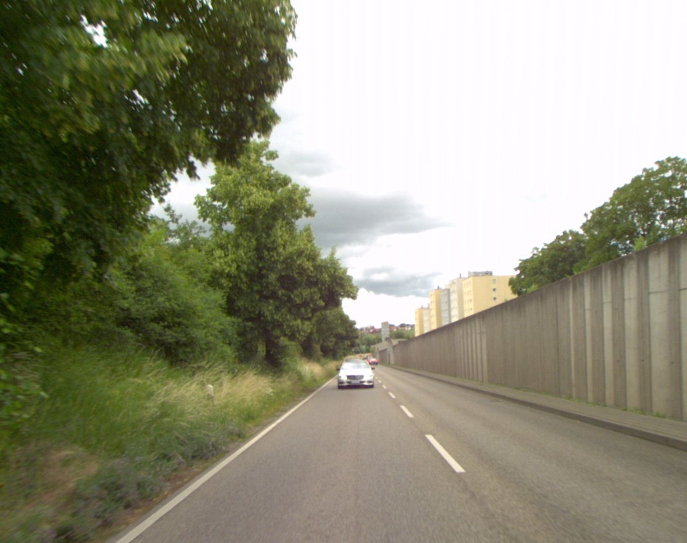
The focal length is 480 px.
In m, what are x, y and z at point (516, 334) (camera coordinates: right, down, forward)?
(6.30, 2.28, 17.28)

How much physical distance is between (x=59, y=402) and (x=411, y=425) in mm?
7268

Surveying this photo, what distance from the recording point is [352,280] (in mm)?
22337

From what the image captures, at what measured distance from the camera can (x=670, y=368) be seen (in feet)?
27.9

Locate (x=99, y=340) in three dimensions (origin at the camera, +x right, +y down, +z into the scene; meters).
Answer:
(-5.38, 1.54, 10.77)

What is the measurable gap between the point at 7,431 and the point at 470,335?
21940 mm

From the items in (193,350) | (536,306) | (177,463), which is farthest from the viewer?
(536,306)

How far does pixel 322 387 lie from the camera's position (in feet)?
87.2

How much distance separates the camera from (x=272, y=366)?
76.4 feet

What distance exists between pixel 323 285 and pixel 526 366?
10202 mm

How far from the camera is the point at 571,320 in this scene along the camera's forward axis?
1277cm

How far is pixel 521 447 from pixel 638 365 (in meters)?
3.37

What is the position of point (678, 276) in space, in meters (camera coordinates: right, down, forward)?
(5.90, 0.11, 8.47)

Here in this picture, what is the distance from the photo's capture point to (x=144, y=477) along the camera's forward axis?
5813 millimetres

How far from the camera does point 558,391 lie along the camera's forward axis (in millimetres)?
13502

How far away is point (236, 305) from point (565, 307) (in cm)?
1371

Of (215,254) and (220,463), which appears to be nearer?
(220,463)

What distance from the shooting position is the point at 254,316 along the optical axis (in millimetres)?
22050

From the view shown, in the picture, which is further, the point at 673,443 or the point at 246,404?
the point at 246,404

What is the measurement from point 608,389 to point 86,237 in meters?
10.8

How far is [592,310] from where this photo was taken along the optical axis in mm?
11574

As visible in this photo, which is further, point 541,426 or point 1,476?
point 541,426

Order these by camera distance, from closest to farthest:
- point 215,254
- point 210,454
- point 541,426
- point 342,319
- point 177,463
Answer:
point 177,463 < point 210,454 < point 541,426 < point 215,254 < point 342,319
